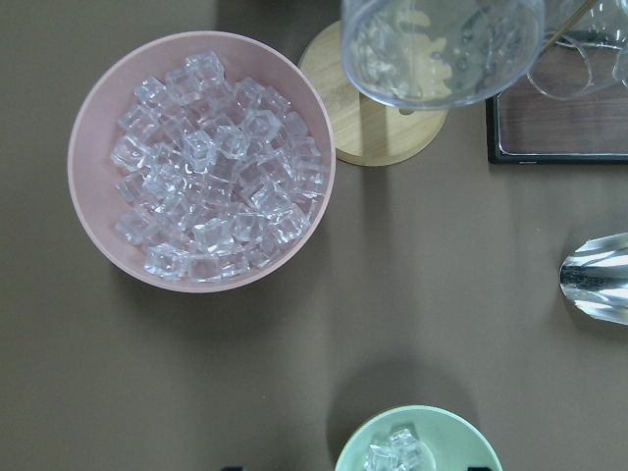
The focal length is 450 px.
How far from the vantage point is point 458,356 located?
41.9 centimetres

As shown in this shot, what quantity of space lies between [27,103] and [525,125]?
48.5 cm

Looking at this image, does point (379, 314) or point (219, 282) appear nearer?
point (219, 282)

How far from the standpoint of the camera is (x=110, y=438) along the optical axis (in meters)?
0.407

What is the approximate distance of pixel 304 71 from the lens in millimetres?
437

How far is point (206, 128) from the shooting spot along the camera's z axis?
1.281 ft

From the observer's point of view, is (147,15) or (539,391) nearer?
(539,391)

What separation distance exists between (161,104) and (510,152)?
1.056 feet

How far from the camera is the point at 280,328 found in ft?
1.380

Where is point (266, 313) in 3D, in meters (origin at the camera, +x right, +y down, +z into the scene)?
(-0.045, 0.074, 0.422)

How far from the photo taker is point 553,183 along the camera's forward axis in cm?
43.8

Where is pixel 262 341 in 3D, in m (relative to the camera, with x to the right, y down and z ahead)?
(-0.049, 0.100, 0.419)

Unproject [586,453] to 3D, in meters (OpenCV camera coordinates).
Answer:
(0.245, 0.199, 0.408)

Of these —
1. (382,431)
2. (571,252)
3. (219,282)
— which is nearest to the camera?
(219,282)

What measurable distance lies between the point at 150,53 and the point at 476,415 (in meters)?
0.418

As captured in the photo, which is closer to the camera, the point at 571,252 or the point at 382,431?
the point at 382,431

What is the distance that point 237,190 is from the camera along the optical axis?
1.276 feet

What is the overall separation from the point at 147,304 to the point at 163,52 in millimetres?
222

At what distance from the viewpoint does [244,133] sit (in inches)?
15.03

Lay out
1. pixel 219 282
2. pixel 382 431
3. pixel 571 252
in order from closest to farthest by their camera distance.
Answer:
pixel 219 282 → pixel 382 431 → pixel 571 252

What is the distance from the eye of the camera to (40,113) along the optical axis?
0.443 meters

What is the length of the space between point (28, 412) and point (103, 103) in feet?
0.936

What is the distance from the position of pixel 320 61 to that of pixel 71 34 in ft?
0.825
